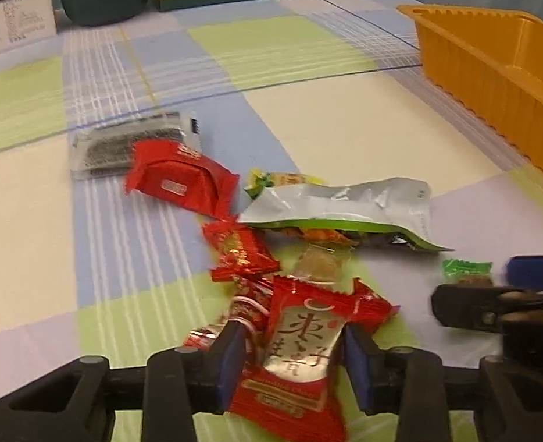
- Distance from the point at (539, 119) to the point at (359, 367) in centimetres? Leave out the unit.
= 25.4
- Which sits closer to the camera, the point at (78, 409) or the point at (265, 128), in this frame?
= point at (78, 409)
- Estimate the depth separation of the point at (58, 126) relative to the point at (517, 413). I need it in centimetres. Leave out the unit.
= 25.2
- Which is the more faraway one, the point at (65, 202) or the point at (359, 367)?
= point at (65, 202)
